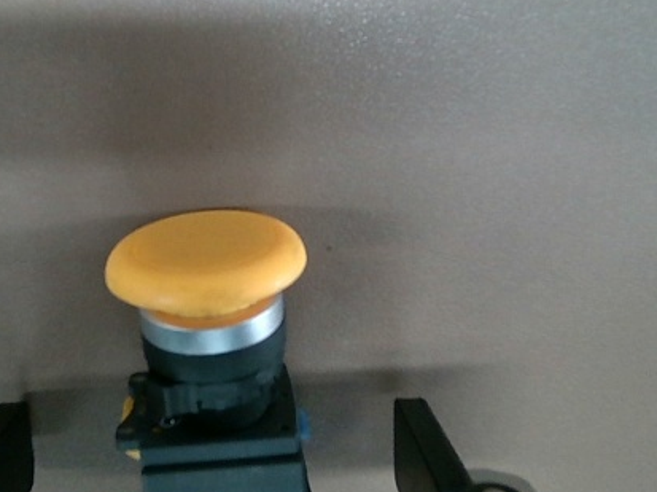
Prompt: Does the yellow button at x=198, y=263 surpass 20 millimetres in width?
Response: yes

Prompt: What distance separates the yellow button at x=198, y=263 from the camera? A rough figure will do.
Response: 12 centimetres

